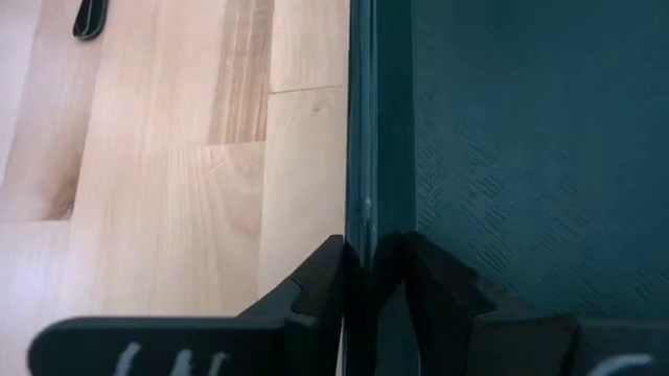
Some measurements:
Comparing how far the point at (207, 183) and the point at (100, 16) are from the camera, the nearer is the point at (207, 183).
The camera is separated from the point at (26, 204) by 0.146 metres.
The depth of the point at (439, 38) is 0.129 metres.
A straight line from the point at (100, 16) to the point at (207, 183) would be 0.104 metres long.
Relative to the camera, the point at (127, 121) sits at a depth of 0.142 metres.
